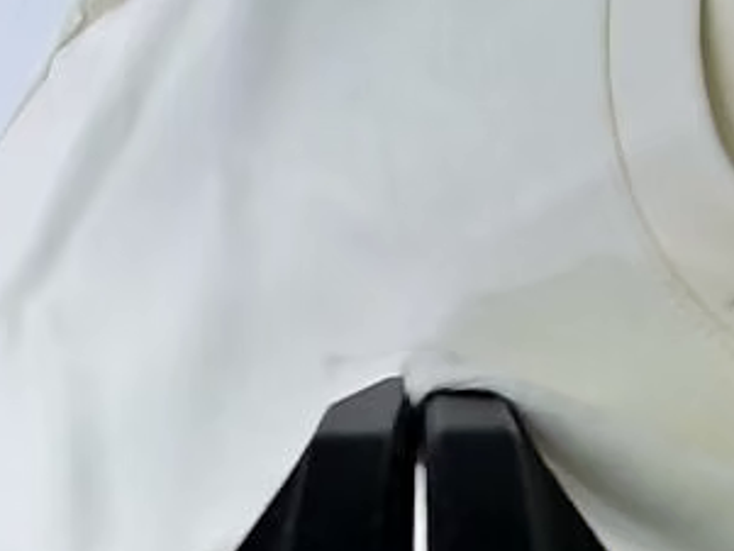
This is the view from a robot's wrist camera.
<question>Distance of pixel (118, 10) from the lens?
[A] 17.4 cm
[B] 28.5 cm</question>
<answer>B</answer>
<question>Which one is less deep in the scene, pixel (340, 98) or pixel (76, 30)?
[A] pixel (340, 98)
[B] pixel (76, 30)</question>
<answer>A</answer>
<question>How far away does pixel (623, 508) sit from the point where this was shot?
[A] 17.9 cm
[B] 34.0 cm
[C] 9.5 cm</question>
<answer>C</answer>
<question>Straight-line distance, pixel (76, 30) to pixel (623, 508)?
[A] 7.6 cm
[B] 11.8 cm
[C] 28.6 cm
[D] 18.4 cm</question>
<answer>C</answer>
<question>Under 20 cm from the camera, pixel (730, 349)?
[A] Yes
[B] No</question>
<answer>A</answer>
